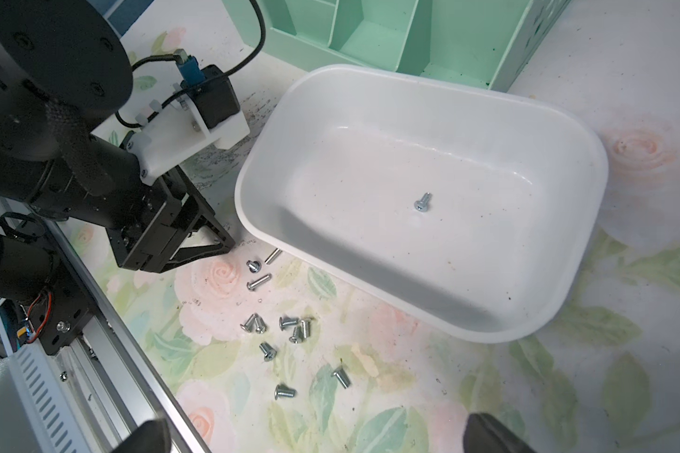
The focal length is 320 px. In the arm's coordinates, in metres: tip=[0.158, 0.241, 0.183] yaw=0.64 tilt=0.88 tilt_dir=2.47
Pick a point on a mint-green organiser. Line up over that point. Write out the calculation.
Mint-green organiser: pixel (324, 6)
Spot straight below the gripper: (373, 399)
Error right in the image ≈ -0.019 m
Error up in the image ≈ 0.338 m
Image right, in the arm's axes = (cos(yaw), sin(yaw)) = (cos(0.64), sin(0.64)) = (0.802, 0.597)
Image up, in the arm's axes = (-sin(yaw), cos(yaw)) = (-0.597, 0.802)
Move = error right × image right + error up × image up = -0.019 × (0.802, 0.597) + 0.338 × (-0.597, 0.802) = (-0.217, 0.260) m
Goal = tip + move = (0.158, 0.241) + (-0.217, 0.260) = (-0.059, 0.501) m
Length of the move = √((-0.217)² + 0.260²) = 0.339 m
Lined up already (within 0.02 m)? 0.339 ≥ 0.02, so no
